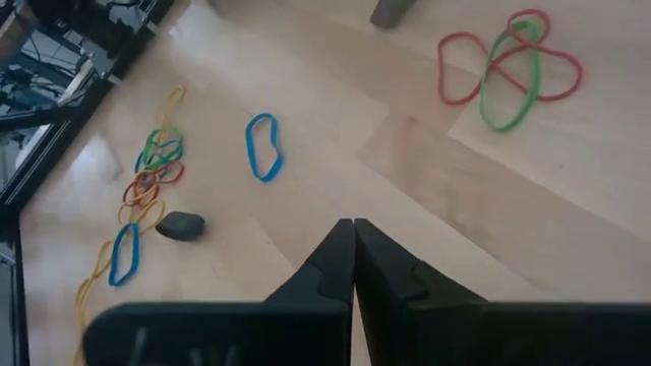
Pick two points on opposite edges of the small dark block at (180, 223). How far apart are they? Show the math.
True size ≈ 2.5 cm
Endpoints: (177, 240), (182, 213)
Apparent size = √((182 − 177)² + (240 − 213)²) = 27 px
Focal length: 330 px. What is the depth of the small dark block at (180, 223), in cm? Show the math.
Distance from the camera = focal length × true size / apparent size = 330 × 2.5 / 27 = 30.6 cm
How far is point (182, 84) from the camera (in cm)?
43.1
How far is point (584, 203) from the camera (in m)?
0.169
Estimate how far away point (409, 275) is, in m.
0.068
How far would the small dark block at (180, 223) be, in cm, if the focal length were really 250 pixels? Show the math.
Distance from the camera = focal length × true size / apparent size = 250 × 2.5 / 27 = 23.1 cm
